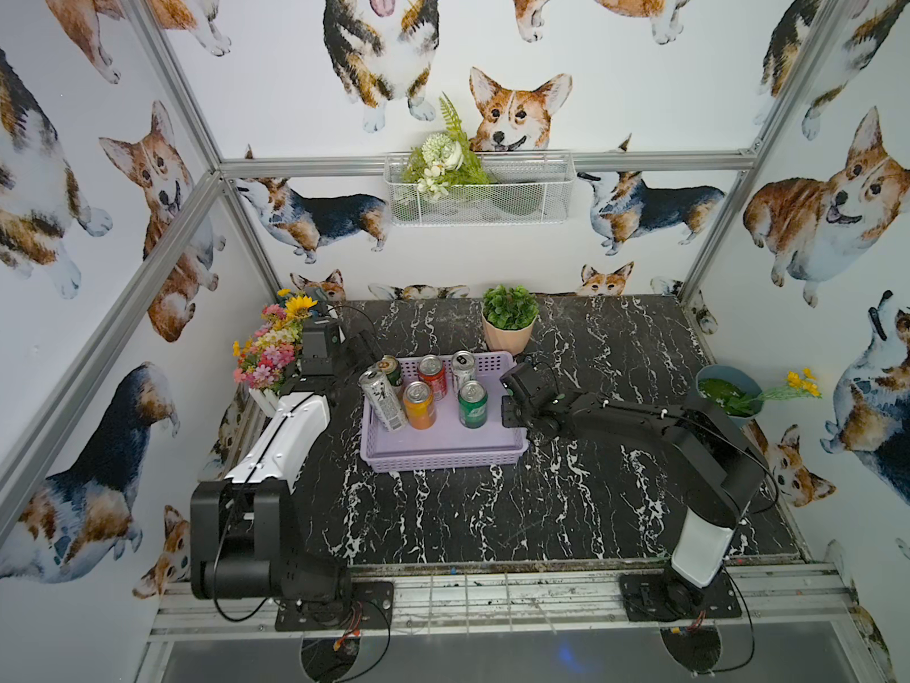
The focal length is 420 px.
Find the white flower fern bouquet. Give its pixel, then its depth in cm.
(446, 159), 78.9 cm
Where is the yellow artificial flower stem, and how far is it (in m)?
(798, 383), 0.825 m
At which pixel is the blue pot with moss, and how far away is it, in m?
(751, 391), 0.915 m
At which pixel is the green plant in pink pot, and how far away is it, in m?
(509, 314), 1.019 m
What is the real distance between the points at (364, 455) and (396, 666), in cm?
35.3
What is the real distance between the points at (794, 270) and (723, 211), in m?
0.243
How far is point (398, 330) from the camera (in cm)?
117.4
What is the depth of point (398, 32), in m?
0.774
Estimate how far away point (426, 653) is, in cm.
73.3
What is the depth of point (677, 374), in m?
1.079
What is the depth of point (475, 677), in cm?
69.0
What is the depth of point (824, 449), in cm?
81.2
